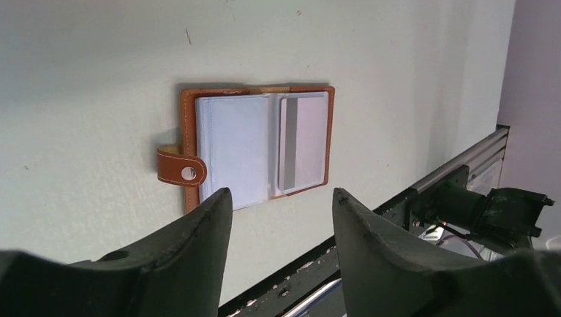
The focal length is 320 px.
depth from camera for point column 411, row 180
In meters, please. That's 0.471 meters.
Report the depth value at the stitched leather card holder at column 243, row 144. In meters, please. 0.264 meters or so.
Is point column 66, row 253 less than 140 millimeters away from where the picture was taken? no
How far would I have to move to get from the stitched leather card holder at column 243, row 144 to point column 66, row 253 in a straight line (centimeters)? That's roughly 14.4 centimeters.
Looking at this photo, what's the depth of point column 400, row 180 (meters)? Point column 400, row 180 sits about 0.449 meters away.
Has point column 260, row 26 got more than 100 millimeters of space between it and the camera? yes
